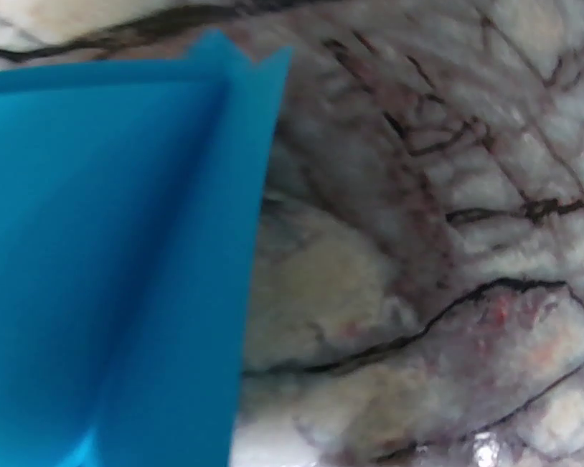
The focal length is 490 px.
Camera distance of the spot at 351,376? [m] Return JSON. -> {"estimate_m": 0.104}
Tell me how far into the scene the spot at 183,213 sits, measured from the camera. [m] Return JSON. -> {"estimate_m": 0.098}
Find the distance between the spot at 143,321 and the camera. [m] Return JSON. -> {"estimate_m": 0.101}
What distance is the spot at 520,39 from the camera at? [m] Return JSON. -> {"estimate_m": 0.094}
